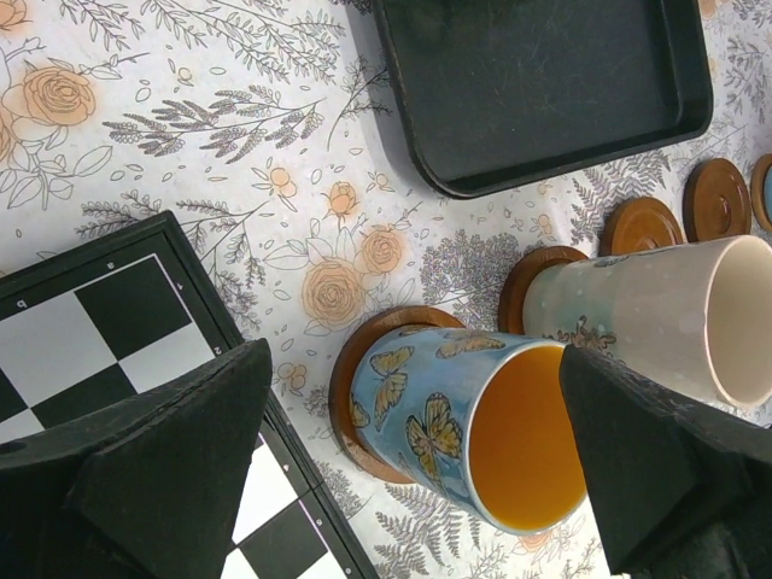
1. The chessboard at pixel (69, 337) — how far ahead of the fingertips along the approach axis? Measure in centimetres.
~4.4 centimetres
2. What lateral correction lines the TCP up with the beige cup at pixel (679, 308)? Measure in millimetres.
Right by 131 millimetres
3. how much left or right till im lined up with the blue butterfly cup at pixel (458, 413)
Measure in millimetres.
Right by 16 millimetres
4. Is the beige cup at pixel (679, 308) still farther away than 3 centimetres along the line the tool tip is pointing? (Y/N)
Y
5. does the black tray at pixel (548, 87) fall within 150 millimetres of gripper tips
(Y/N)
N
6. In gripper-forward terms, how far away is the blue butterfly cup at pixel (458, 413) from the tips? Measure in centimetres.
~1.6 centimetres
